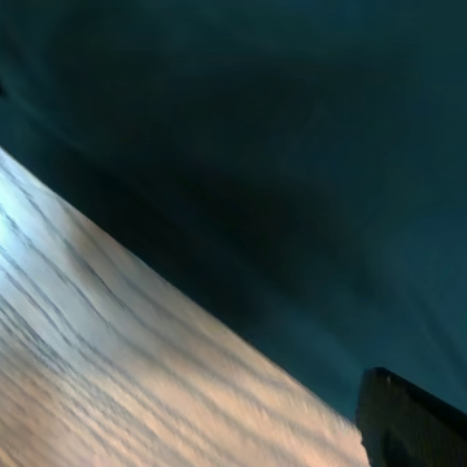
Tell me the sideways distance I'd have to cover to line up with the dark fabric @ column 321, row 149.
right by 1.7 inches

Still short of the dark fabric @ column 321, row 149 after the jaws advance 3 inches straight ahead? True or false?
false

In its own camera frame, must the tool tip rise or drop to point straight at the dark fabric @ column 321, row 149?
up

